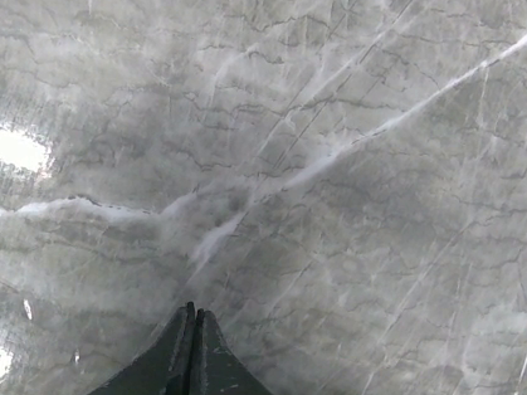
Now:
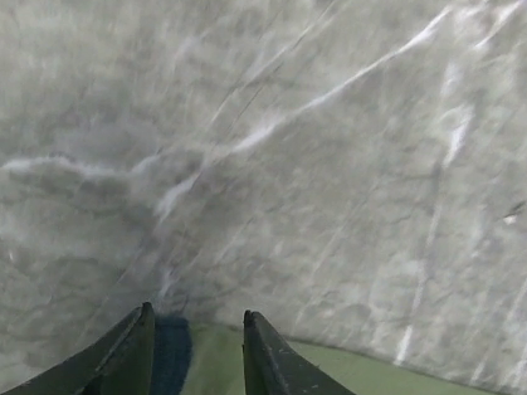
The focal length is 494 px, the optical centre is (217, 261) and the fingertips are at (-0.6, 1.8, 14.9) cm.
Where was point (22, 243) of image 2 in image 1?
[39, 295]
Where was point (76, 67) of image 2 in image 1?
[98, 97]
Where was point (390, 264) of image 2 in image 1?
[490, 318]
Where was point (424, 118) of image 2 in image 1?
out of view
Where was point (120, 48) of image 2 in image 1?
[149, 72]
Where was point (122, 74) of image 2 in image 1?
[152, 102]
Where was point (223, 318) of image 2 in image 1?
[274, 381]
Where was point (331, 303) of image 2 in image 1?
[410, 365]
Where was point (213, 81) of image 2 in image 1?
[261, 104]
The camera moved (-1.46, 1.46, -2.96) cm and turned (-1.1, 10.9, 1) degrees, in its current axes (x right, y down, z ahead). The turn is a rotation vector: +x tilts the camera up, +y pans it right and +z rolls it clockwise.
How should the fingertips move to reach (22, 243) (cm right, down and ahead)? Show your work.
In image 1: (39, 295)
Lens distortion: small
With the camera's turn undone = (39, 295) rotated by (1.1, -10.9, -1) degrees = (-76, 292)
Parallax in x = -76 - 22 = -98 px
Pixels from centre = -76 - 217 = -293 px
Depth = (focal length · move right - pixels from centre · move ahead) / parallax = (494 · (-1.46) - (-293) · (-2.96)) / (-98) = (-721.24 - 867.28) / (-98) = -1588.52 / (-98) = 16.2 cm
Right of the camera = (x - centre x) · depth / focal length = (22 - 217) · 16.2 / 494 = -6.4 cm
Down from the camera = (y - centre y) · depth / focal length = (243 - 261) · 16.2 / 494 = -0.6 cm
Offset = (right, down, depth) - fingertips = (-6.4, -0.6, 16.2) - (-0.6, 1.8, 14.9) = (-5.8, -2.4, 1.3) cm
Between the fingers? no
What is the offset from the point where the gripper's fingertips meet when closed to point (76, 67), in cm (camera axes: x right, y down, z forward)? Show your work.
In image 1: (98, 97)
Lens distortion: small
With the camera's turn undone = (98, 97) rotated by (1.1, -10.9, -1) degrees = (-12, 78)
Parallax in x = -12 - 76 = -88 px
Pixels from centre = -12 - 217 = -229 px
Depth = (focal length · move right - pixels from centre · move ahead) / parallax = (494 · (-1.46) - (-229) · (-2.96)) / (-88) = (-721.24 - 677.84) / (-88) = -1399.08 / (-88) = 15.9 cm
Right of the camera = (x - centre x) · depth / focal length = (76 - 217) · 15.9 / 494 = -4.5 cm
Down from the camera = (y - centre y) · depth / focal length = (67 - 261) · 15.9 / 494 = -6.2 cm
Offset = (right, down, depth) - fingertips = (-4.5, -6.2, 15.9) - (-0.6, 1.8, 14.9) = (-3.9, -8.0, 1.0) cm
Between the fingers? no
